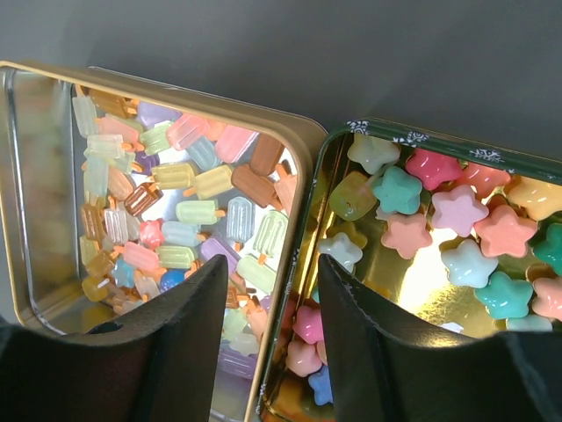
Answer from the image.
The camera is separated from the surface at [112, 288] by 10.3 in.
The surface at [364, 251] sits 7.4 in from the camera.
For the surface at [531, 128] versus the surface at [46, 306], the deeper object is the surface at [46, 306].
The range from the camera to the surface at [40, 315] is 10.1 in.
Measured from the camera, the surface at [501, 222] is 5.8 in away.
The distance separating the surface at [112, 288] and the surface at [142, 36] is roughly 7.1 in.
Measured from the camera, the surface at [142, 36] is 7.8 in away.
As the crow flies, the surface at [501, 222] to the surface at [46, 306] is 12.0 in.
